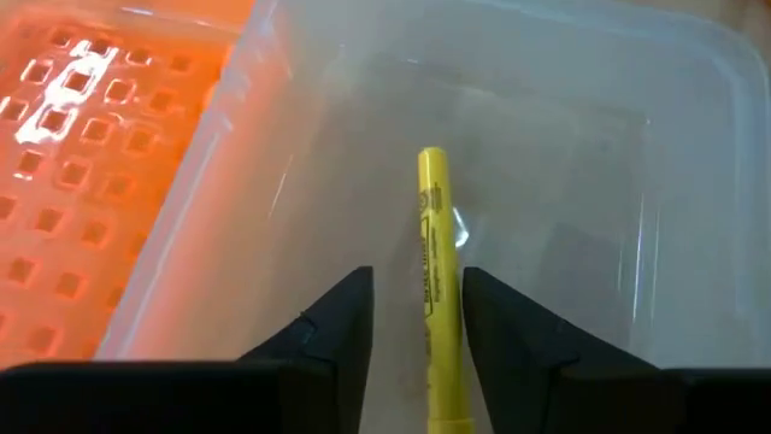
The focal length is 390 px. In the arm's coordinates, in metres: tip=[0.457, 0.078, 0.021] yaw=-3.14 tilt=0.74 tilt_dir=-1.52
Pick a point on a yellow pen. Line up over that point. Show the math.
Yellow pen: at (436, 261)
Going straight down, the gripper lands at: (424, 288)
Error right in the image ~ 0.003 m
Error up in the image ~ 0.006 m
Image right, in the arm's axes = (cos(yaw), sin(yaw)) = (cos(-3.14), sin(-3.14)) = (-1.000, -0.002)
Image up, in the arm's axes = (-sin(yaw), cos(yaw)) = (0.002, -1.000)
Move = error right * image right + error up * image up = 0.003 * (-1.000, -0.002) + 0.006 * (0.002, -1.000) = (-0.003, -0.006) m
Goal = tip + move = (0.457, 0.078) + (-0.003, -0.006) = (0.454, 0.072) m
Distance to move = sqrt((-0.003)**2 + (-0.006)**2) = 0.007 m
Already lined up (within 0.02 m)? 0.007 < 0.02, so yes
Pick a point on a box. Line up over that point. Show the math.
Box: at (566, 144)
Going straight down, the gripper lands at: (424, 288)
Error right in the image ~ 0.051 m
Error up in the image ~ 0.052 m
Image right, in the arm's axes = (cos(yaw), sin(yaw)) = (cos(-3.14), sin(-3.14)) = (-1.000, -0.002)
Image up, in the arm's axes = (-sin(yaw), cos(yaw)) = (0.002, -1.000)
Move = error right * image right + error up * image up = 0.051 * (-1.000, -0.002) + 0.052 * (0.002, -1.000) = (-0.051, -0.052) m
Goal = tip + move = (0.457, 0.078) + (-0.051, -0.052) = (0.406, 0.026) m
Distance to move = sqrt((-0.051)**2 + (-0.052)**2) = 0.073 m
Already lined up (within 0.02 m)? 0.073 >= 0.02, so no
